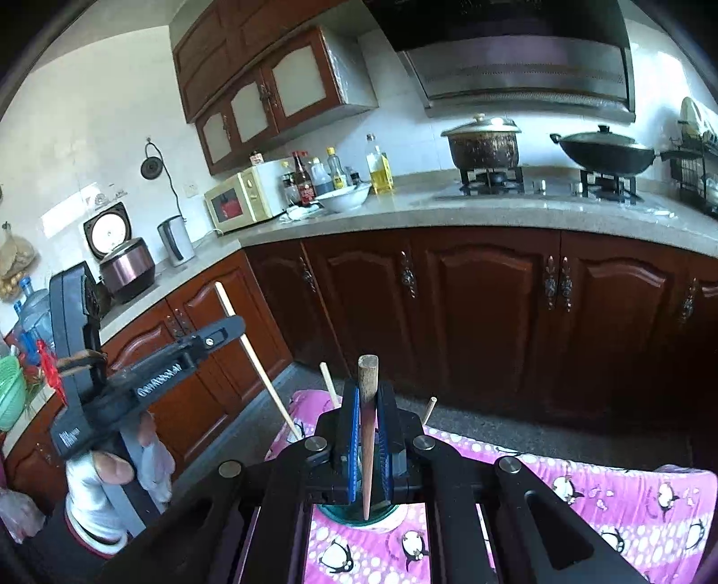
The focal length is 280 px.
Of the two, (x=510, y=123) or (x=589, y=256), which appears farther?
(x=510, y=123)

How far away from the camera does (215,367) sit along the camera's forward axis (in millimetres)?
1092

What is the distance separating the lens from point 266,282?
1186 mm

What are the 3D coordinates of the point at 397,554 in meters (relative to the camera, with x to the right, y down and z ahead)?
(0.049, 0.323, 0.277)

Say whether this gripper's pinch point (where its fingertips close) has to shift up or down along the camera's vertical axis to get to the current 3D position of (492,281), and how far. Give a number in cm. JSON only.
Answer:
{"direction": "up", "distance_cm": 13.4}

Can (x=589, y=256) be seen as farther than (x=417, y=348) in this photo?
No

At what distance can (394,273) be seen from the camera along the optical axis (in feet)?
2.637

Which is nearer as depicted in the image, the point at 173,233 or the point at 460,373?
the point at 460,373

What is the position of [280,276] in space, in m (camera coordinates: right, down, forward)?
(-0.338, -0.175, 1.103)

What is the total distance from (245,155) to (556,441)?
6.412ft

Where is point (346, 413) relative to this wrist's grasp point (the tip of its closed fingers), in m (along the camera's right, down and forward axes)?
(-0.007, -0.002, -0.031)

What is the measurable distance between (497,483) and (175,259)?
1380mm

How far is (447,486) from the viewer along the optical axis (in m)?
0.062

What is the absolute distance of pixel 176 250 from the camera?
3.363ft

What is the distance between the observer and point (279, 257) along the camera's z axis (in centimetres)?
103.8

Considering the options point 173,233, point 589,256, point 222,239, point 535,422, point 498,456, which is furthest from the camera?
point 222,239

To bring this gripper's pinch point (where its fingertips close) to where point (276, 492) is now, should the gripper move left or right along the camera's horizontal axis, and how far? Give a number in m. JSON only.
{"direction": "left", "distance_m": 0.023}

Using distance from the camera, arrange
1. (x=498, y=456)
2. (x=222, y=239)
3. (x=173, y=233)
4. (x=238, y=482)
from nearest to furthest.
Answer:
(x=238, y=482) → (x=498, y=456) → (x=173, y=233) → (x=222, y=239)

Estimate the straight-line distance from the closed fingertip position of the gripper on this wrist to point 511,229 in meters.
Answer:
0.590

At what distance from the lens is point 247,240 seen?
3.538 feet

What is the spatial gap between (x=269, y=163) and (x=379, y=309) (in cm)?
91.0

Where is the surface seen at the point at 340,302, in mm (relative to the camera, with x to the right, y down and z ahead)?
(-79, -63, 1006)

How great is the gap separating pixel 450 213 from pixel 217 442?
133.4 centimetres

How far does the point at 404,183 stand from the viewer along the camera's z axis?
1115 mm

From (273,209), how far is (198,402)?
0.962 metres

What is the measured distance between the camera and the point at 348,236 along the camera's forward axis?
0.810 metres

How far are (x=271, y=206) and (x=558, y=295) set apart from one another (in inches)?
48.38
